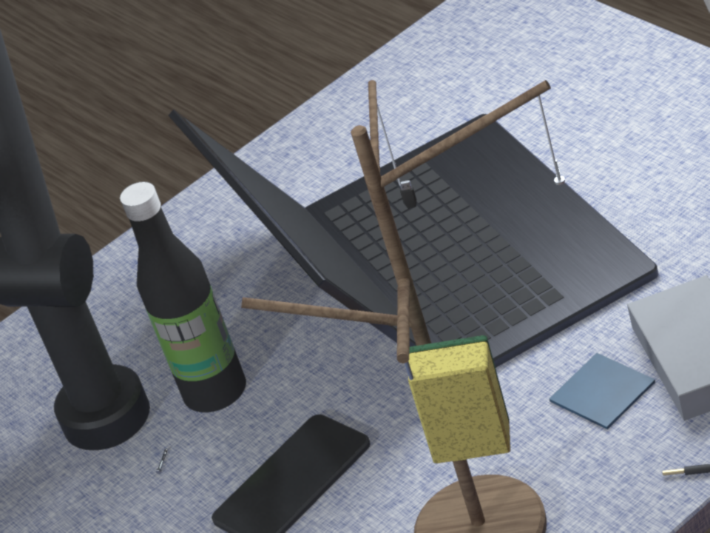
Q: i need the depth for the spot at [501, 221]
Use feet. Just the number.
A: 6.9
Q: Tell me the distance between the camera and the laptop at [455, 241]. Use feet. Just the number.
A: 6.9
Q: Work out how far the tile at [602, 391] is from the camera's viewpoint. Use feet. Just the number.
A: 6.3
Q: Work out how far the tile at [602, 391] is from the spot at [420, 184]. Use feet. Just the number.
A: 1.1
Q: Quick one: depth of the plug at [689, 470], in feet? Just the number.
A: 6.0
Q: What's the distance from my viewpoint to the spot at [60, 407], in feet? Just the number.
A: 6.6
Q: How far is the spot at [228, 18] from me, looking through this camera, in feet? Just the number.
A: 13.0
